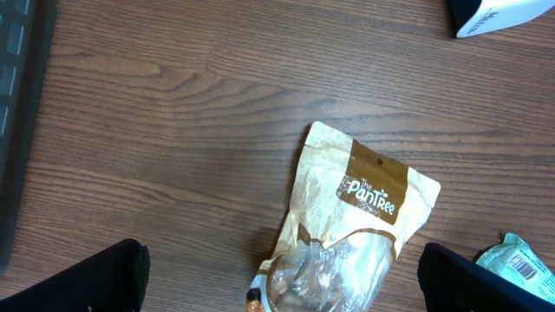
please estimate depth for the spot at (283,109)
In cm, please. Around 29.7 centimeters.
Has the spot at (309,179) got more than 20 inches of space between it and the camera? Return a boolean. False
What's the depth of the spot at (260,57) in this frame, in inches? Around 11.7 inches.
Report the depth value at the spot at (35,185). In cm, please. Around 29.8 centimeters.
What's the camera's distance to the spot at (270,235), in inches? Around 11.7 inches.
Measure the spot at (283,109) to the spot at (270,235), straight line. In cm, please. Around 13.3 centimeters.
